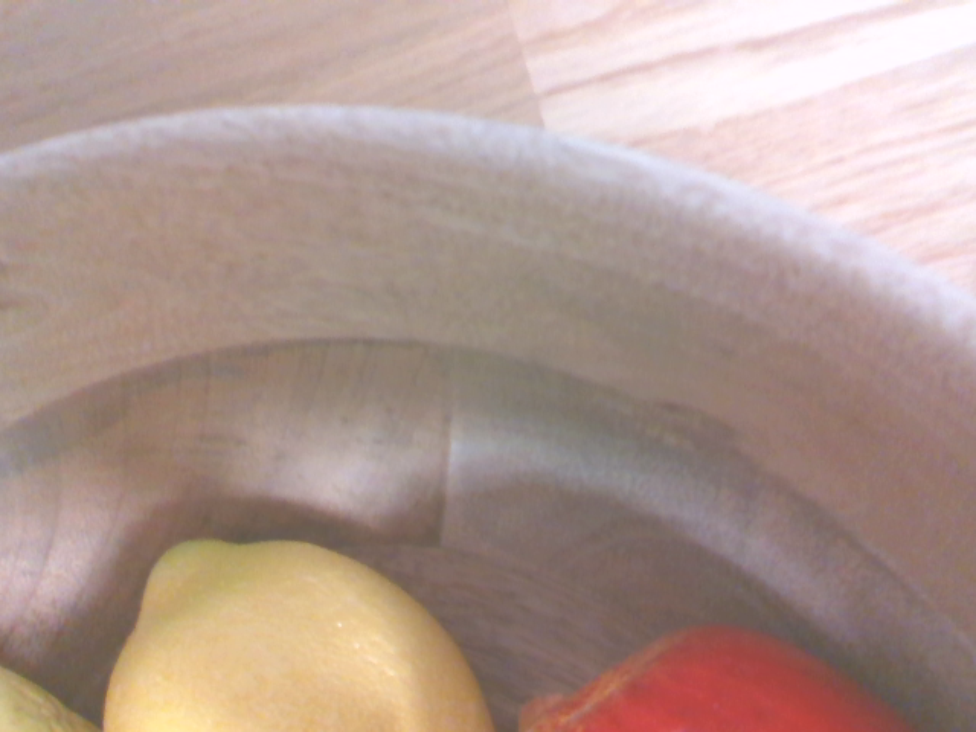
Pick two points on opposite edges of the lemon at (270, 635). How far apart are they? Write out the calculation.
Actual size: about 6.0 cm
Opposite edges: (130, 635), (447, 635)
Apparent size = 447 - 130 = 317 px
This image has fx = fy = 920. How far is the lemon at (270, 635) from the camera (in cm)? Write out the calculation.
Distance from the camera = focal length * actual size / apparent size = 920 * 6.0 / 317 = 17.4 cm
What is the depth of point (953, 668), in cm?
14.5
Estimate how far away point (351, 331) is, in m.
0.161
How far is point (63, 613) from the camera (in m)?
0.197
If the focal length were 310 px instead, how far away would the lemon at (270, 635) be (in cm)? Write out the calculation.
Distance from the camera = focal length * actual size / apparent size = 310 * 6.0 / 317 = 5.9 cm
